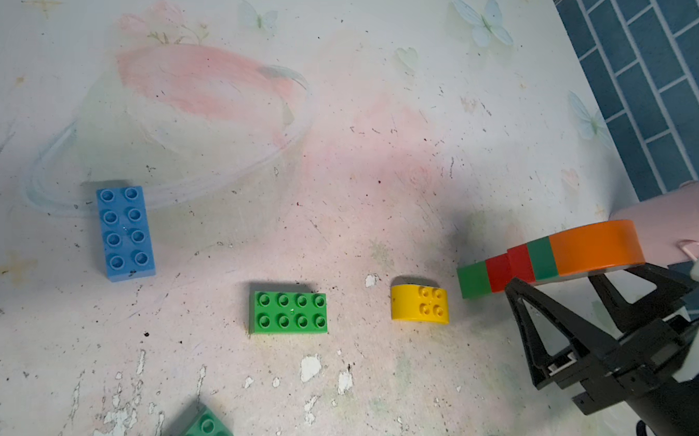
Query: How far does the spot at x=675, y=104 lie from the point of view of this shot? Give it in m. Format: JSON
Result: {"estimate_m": 0.659}
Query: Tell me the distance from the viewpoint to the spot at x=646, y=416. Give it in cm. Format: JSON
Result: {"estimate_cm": 25.3}
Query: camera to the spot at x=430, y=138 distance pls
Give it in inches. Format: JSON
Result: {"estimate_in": 17.7}
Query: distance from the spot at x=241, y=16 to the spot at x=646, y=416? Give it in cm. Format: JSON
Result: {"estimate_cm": 47.1}
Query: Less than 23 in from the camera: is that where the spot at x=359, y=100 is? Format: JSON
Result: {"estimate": true}
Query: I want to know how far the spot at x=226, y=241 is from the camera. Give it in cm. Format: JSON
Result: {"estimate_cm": 29.2}
